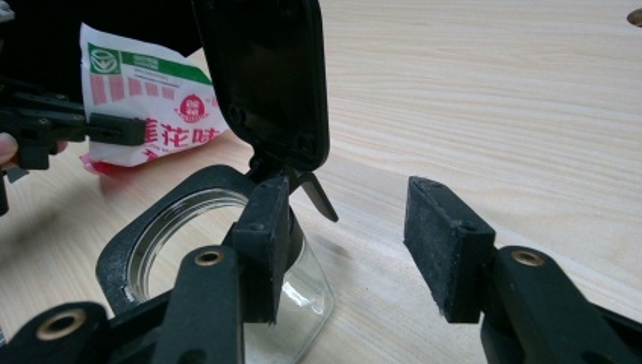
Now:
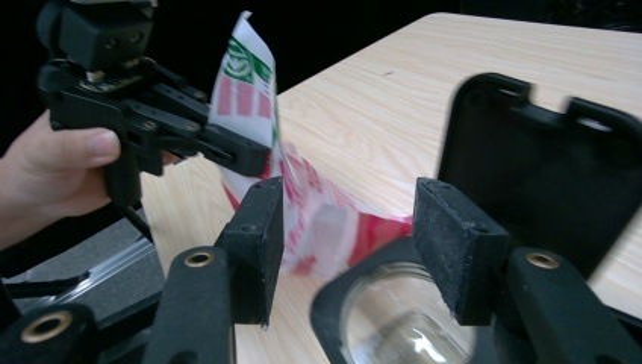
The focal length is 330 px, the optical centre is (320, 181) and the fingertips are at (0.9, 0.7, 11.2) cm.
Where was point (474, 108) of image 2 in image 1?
[210, 8]
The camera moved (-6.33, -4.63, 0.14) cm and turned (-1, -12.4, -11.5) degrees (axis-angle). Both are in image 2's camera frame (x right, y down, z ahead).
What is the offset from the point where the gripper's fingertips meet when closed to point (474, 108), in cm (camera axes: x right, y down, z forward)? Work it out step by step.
Same point in image 1: (210, 8)
Lens distortion: small
With the camera's turn undone = (210, 8) rotated by (1, 12.4, 11.5) degrees = (320, -4)
Disparity in x = 320 − 474 = -154 px
Pixels from centre = 320 − 320 = 0 px
Depth = (focal length × move right − pixels from centre × move ahead) ÷ disparity = (330 × (-6.33) − 0 × 0.14) ÷ (-154) = (-2088.9 − 0) ÷ (-154) = -2088.9 ÷ (-154) = 13.6 cm
Right of the camera = (x − centre x) × depth ÷ focal length = (474 − 320) × 13.6 ÷ 330 = 6.3 cm
Down from the camera = (y − centre y) × depth ÷ focal length = (108 − 181) × 13.6 ÷ 330 = -3.0 cm
From the fingertips = (right, down, depth) − fingertips = (6.3, -3.0, 13.6) − (0.9, 0.7, 11.2) = (5.4, -3.7, 2.4) cm
Between the fingers? no
